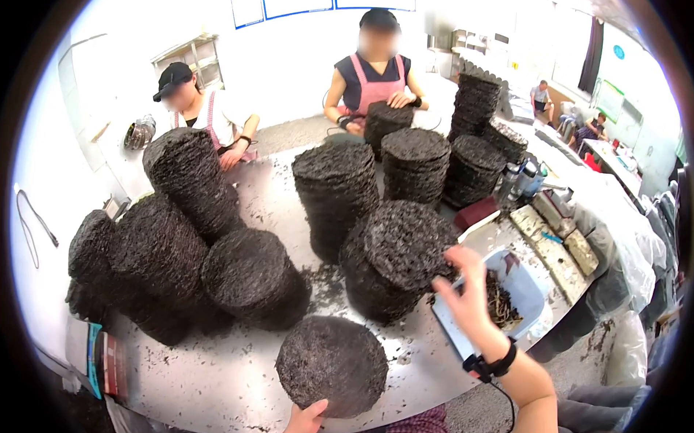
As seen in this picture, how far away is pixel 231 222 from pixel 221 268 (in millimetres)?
222

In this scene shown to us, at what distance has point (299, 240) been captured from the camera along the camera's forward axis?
712 millimetres

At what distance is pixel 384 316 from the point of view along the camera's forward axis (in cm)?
49.4

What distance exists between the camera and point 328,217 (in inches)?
20.47

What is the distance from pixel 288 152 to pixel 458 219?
0.873m

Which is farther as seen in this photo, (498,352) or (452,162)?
(452,162)

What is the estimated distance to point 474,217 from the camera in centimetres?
68.6

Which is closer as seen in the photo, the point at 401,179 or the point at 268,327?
the point at 268,327

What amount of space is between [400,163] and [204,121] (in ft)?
3.028

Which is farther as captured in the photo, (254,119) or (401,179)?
(254,119)

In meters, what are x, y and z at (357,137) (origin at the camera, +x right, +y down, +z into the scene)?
(0.048, -0.353, 0.958)

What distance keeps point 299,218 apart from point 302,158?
0.273m

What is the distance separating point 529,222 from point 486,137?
0.378 m

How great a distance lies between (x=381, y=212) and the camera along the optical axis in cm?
43.4

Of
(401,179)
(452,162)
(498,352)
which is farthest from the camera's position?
(452,162)

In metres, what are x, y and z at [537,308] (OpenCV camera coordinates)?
(0.486, 0.234, 0.379)

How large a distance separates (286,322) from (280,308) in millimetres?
82

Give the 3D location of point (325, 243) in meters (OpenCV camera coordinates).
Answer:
(-0.057, 0.073, 0.604)

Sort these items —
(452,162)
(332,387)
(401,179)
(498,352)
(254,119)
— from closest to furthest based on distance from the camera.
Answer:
(498,352)
(332,387)
(401,179)
(452,162)
(254,119)

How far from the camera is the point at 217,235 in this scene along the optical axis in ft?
1.900

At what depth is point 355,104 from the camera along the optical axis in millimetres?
1063

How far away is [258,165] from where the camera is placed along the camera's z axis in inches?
40.24

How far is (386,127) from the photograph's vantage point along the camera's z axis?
2.731 ft
